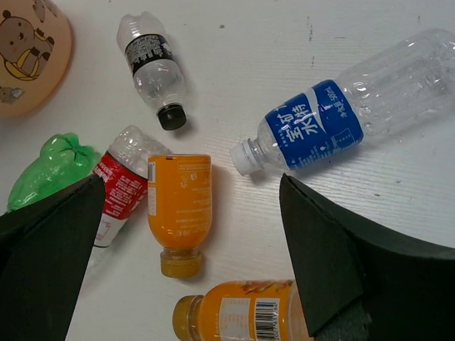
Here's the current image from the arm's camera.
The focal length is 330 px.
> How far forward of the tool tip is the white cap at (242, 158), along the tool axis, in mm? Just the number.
104
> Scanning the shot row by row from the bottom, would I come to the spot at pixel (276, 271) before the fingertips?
yes
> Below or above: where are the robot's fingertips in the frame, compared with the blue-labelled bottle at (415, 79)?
below
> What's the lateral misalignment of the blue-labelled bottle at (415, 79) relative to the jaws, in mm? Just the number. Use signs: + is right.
184
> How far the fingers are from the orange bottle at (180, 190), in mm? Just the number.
155
